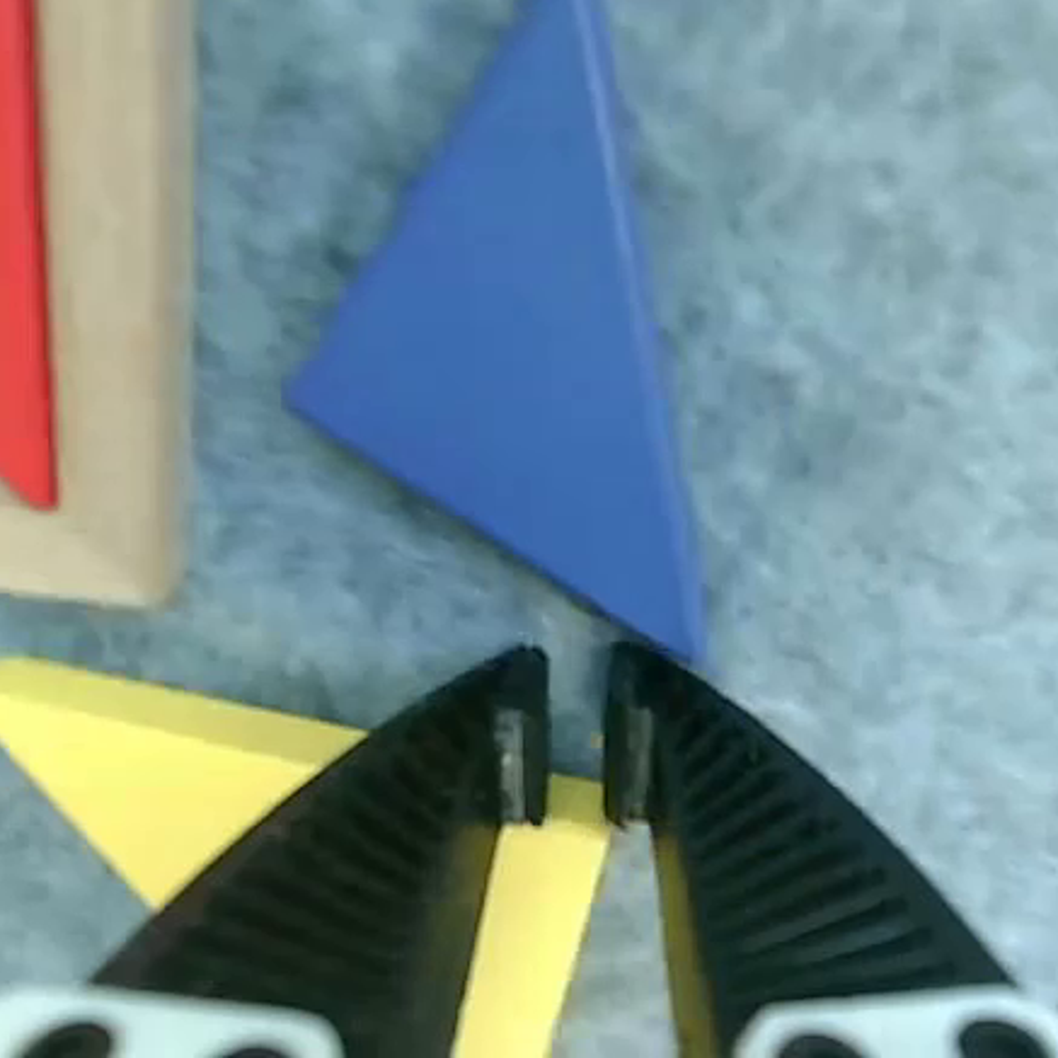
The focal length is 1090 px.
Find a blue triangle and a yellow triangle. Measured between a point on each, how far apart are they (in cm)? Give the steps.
Blue triangle: pixel (485, 366), depth ~ 9.4 cm
Yellow triangle: pixel (163, 773), depth ~ 11.2 cm
Offset across the image ~ 5.3 cm
Depth offset = 11.2 - 9.4 = 1.8 cm
Total distance = sqrt(offset across the image**2 + depth offset**2) = sqrt(5.3**2 + 1.8**2) = 5.6 cm
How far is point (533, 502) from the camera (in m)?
0.098
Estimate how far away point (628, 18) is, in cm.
9.0
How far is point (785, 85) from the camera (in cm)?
9.2
